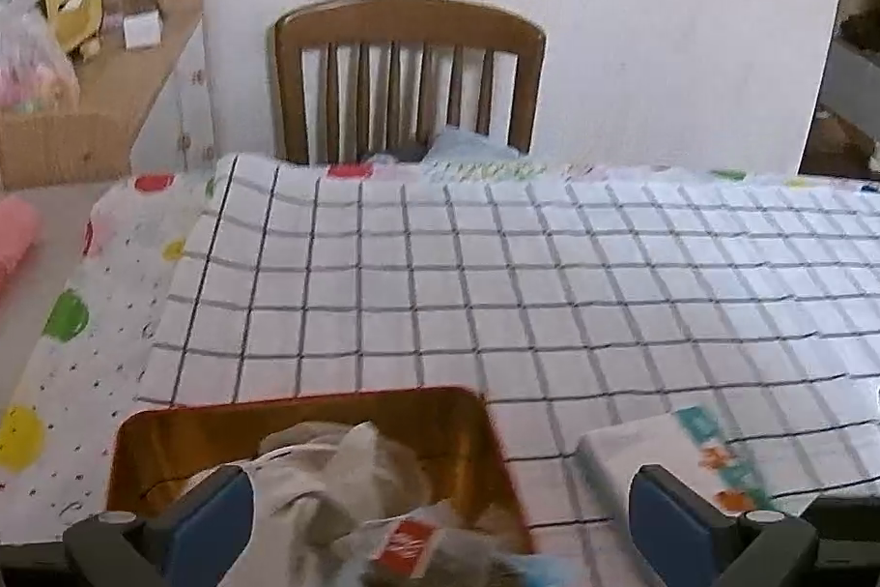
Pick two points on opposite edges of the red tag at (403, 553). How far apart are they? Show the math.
True span ~ 2.2 cm
Opposite edges: (393, 573), (420, 520)
Apparent span = sqrt((420 - 393)**2 + (573 - 520)**2) = 59 px
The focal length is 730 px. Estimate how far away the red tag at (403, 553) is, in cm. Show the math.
Depth = focal length * true span / apparent span = 730 * 2.2 / 59 = 27.2 cm
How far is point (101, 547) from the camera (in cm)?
8.8
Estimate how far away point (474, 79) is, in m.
1.217
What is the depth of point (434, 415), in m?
0.366
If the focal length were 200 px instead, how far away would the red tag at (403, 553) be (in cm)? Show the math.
Depth = focal length * true span / apparent span = 200 * 2.2 / 59 = 7.5 cm
